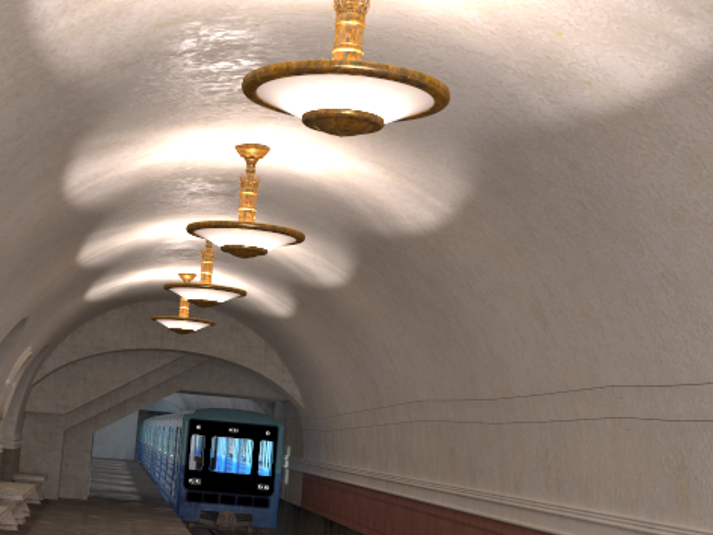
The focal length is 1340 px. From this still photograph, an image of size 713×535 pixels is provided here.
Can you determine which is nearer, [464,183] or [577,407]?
[464,183]

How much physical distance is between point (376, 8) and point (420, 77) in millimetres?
1495

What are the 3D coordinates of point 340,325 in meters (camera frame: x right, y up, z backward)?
(-0.23, -0.80, -18.58)

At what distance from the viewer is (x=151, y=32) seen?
758cm

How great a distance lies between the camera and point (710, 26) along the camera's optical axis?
6.31 metres

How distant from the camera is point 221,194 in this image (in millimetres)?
13668

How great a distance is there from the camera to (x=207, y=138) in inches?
431

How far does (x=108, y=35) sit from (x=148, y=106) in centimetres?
209

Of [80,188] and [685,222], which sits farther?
[80,188]

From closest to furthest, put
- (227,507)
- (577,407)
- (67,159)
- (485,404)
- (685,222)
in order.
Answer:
1. (685,222)
2. (67,159)
3. (577,407)
4. (485,404)
5. (227,507)

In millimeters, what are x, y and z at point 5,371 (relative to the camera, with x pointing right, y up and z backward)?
(-4956, -1468, -18543)

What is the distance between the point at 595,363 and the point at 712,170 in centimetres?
328

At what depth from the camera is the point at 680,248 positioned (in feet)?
27.1

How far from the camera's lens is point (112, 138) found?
32.8 ft

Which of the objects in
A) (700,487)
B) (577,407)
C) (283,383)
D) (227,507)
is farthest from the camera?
(227,507)

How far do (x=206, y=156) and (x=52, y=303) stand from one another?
7114 mm

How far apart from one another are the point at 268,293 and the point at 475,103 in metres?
12.1

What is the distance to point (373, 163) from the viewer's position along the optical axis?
11.1m

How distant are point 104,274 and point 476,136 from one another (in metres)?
10.4

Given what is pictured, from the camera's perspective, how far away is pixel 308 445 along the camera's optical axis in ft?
84.5

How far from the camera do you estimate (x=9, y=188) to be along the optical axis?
31.3 ft

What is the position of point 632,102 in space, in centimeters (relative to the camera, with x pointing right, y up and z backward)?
(147, 89, -743)

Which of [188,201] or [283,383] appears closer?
[188,201]
